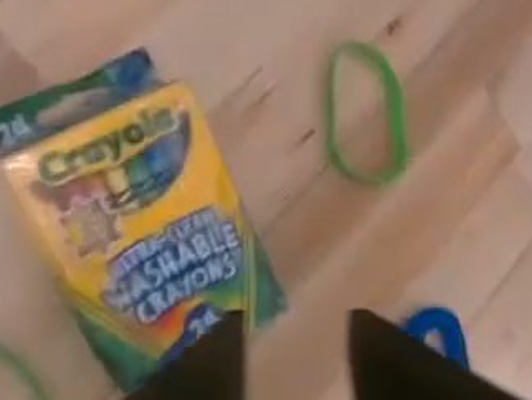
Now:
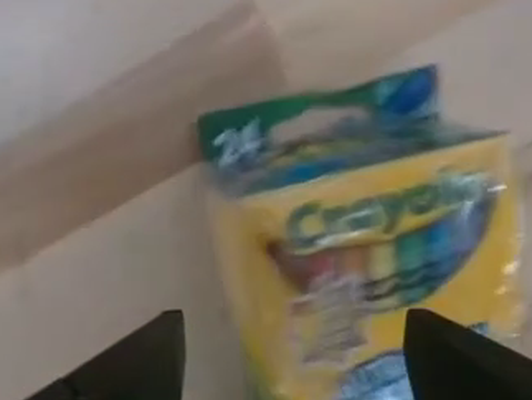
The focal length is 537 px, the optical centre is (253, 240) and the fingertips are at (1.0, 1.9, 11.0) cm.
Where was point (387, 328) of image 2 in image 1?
[134, 223]
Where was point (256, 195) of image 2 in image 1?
[11, 155]
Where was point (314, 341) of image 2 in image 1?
[82, 241]
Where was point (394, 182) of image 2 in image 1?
[108, 126]
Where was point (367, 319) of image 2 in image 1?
[117, 220]
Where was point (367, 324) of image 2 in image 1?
[119, 224]
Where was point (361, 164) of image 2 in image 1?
[80, 120]
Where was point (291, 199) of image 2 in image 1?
[35, 152]
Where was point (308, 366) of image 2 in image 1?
[83, 259]
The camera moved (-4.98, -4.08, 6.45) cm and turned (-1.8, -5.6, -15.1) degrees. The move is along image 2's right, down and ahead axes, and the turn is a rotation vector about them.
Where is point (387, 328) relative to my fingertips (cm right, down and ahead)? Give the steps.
Same point in image 1: (134, 223)
Lens distortion: small
With the camera's turn undone = (134, 223) rotated by (1.8, 5.6, 15.1) degrees = (198, 183)
Parallax in x = 198 - 387 = -189 px
Pixels from centre = 198 - 253 = -55 px
Depth = (focal length * move right - pixels from centre * move ahead) / parallax = (537 * (-4.98) - (-55) * 6.45) / (-189) = (-2674.26 - (-354.75)) / (-189) = -2319.51 / (-189) = 12.3 cm
Right of the camera = (x - centre x) * depth / focal length = (387 - 253) * 12.3 / 537 = 3.1 cm
Down from the camera = (y - centre y) * depth / focal length = (328 - 240) * 12.3 / 537 = 2.0 cm
Offset = (right, down, depth) - fingertips = (3.1, 2.0, 12.3) - (1.0, 1.9, 11.0) = (2.1, 0.1, 1.3) cm
Is that point where the fingertips would close? maybe
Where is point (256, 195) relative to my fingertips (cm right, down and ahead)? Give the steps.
Same point in image 1: (11, 155)
Lens distortion: small
With the camera's turn undone = (11, 155) rotated by (1.8, 5.6, 15.1) degrees = (101, 89)
Parallax in x = 101 - 256 = -155 px
Pixels from centre = 101 - 253 = -152 px
Depth = (focal length * move right - pixels from centre * move ahead) / parallax = (537 * (-4.98) - (-152) * 6.45) / (-155) = (-2674.26 - (-980.4)) / (-155) = -1693.86 / (-155) = 10.9 cm
Right of the camera = (x - centre x) * depth / focal length = (256 - 253) * 10.9 / 537 = 0.1 cm
Down from the camera = (y - centre y) * depth / focal length = (195 - 240) * 10.9 / 537 = -0.9 cm
Offset = (right, down, depth) - fingertips = (0.1, -0.9, 10.9) - (1.0, 1.9, 11.0) = (-0.9, -2.8, -0.1) cm
Is that point where the fingertips would close? no
